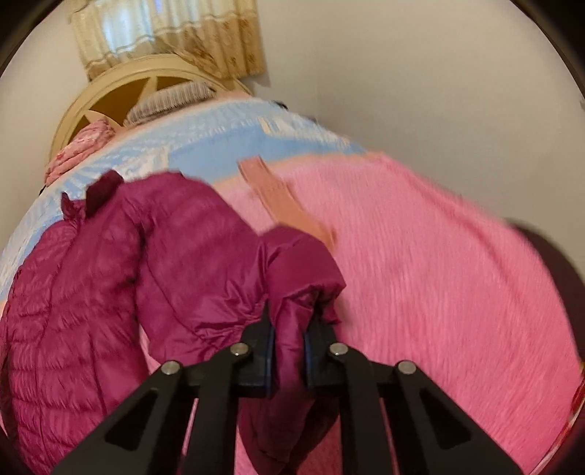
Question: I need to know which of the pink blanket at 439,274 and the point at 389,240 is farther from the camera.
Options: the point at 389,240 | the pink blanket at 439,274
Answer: the point at 389,240

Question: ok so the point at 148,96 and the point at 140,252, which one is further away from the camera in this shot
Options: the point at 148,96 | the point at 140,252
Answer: the point at 148,96

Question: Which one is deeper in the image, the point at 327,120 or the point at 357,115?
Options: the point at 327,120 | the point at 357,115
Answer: the point at 327,120

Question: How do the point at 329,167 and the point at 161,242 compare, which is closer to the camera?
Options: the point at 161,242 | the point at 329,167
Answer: the point at 161,242

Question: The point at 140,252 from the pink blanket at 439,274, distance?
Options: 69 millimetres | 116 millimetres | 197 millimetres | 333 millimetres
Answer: 333 millimetres

